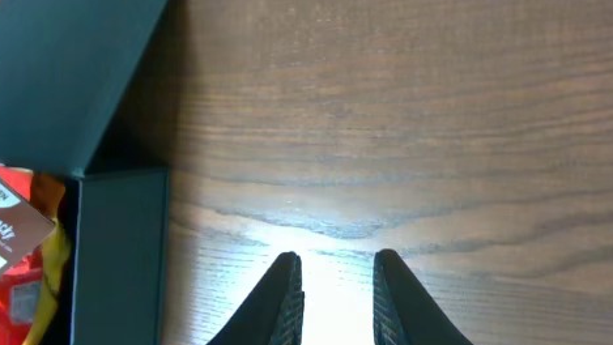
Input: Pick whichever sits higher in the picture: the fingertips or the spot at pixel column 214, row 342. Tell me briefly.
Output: The fingertips are higher in the picture.
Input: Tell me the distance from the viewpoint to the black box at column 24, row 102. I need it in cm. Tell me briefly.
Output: Somewhere near 31.6 cm.
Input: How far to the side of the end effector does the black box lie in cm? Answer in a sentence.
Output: It comes to 23.3 cm to the left.
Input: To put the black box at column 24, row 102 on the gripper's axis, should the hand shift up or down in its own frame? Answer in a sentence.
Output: It's down.
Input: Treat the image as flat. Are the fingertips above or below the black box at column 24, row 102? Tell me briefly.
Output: In the image, the fingertips are below the black box at column 24, row 102.
